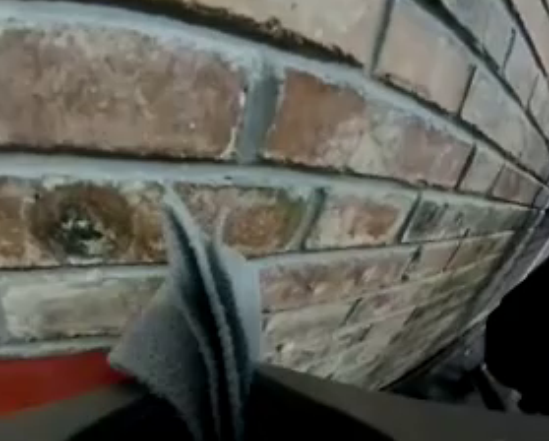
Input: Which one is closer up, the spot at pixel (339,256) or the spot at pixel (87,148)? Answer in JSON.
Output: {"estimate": "spot at pixel (87,148)"}
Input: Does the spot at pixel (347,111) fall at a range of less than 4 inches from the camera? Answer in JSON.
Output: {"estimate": false}
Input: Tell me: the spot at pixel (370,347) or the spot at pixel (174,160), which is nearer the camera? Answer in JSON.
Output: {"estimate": "spot at pixel (174,160)"}
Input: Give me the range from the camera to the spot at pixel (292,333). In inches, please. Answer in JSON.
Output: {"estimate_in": 10.7}
